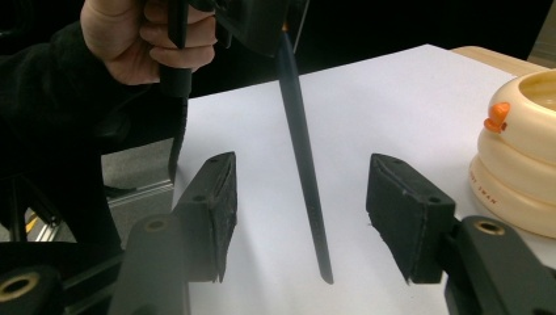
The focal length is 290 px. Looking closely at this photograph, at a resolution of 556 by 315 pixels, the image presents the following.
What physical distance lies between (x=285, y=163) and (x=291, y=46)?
23.2cm

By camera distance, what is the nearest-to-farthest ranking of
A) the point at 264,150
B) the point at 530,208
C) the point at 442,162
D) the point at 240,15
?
the point at 240,15
the point at 530,208
the point at 442,162
the point at 264,150

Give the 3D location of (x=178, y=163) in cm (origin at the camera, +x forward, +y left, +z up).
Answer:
(37.2, 12.8, -0.8)

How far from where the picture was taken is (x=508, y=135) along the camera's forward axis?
0.20 meters

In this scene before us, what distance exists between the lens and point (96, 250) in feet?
1.19

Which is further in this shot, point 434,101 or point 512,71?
point 512,71

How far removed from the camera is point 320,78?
0.52m

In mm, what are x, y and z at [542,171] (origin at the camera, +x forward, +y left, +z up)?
(188, -177, -9)

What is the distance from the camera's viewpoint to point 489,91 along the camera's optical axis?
39.0 cm

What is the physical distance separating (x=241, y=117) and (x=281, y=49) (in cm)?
34.2

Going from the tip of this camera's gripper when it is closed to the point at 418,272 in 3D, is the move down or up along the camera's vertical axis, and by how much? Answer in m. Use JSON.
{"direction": "down", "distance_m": 0.024}

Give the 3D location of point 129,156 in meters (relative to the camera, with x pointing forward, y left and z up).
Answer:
(1.736, 0.906, 0.004)

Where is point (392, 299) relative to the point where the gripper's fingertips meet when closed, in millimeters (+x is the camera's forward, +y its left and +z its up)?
(84, -71, -91)

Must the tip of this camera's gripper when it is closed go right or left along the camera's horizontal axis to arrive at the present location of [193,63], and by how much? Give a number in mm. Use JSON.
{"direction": "left", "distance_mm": 67}

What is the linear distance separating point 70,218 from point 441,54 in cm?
69.3

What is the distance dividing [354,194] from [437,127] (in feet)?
0.50

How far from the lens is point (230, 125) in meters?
0.43

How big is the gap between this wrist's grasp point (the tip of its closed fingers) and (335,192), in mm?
183

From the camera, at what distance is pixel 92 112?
9.69 inches

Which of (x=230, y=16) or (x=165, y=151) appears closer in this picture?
(x=230, y=16)

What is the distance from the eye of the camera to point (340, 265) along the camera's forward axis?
0.731 ft

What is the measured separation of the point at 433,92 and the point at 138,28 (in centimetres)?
39.1

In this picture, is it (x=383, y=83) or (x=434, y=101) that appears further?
(x=383, y=83)

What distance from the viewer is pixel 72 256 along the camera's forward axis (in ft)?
1.06

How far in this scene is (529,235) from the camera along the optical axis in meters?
0.22

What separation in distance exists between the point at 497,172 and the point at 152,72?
27.6cm

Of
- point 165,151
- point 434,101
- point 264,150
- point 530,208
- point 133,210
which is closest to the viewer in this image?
point 530,208
